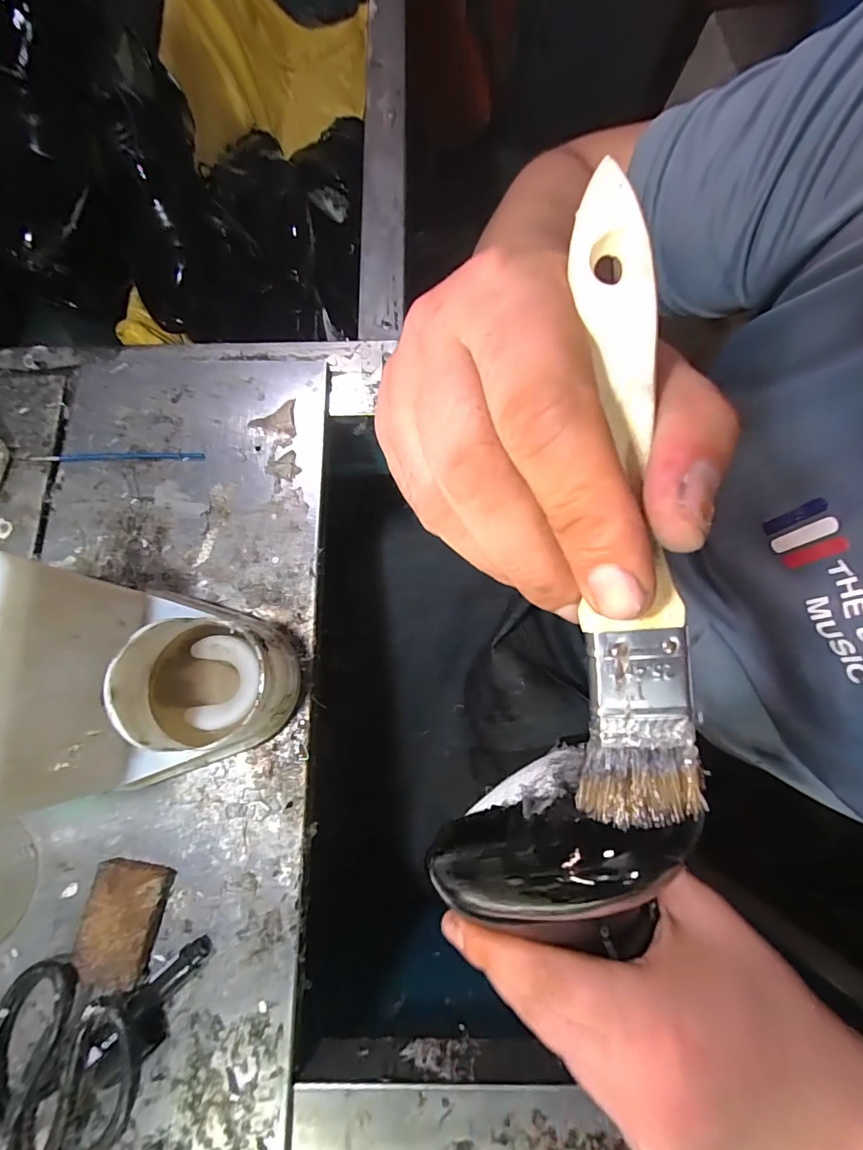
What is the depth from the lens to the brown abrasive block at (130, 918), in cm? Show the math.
Edges: (140, 860), (98, 994)
Physical size across the line of sight ≈ 9.6 cm
Apparent size = √((140 − 98)² + (994 − 860)²) = 140 px
Focal length ≈ 450 px
Distance = focal length × physical size / apparent size = 450 × 9.6 / 140 = 30.9 cm
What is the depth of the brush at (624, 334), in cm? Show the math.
Edges: (616, 160), (624, 827)
Physical size across the line of sight ≈ 15.7 cm
Apparent size = √((624 − 616)² + (827 − 160)²) = 667 px
Distance = focal length × physical size / apparent size = 450 × 15.7 / 667 = 10.6 cm
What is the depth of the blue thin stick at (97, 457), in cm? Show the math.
Edges: (15, 459), (205, 455)
Physical size across the line of sight ≈ 16.9 cm
Apparent size = √((205 − 15)² + (459 − 455)²) = 190 px
Distance = focal length × physical size / apparent size = 450 × 16.9 / 190 = 40.0 cm
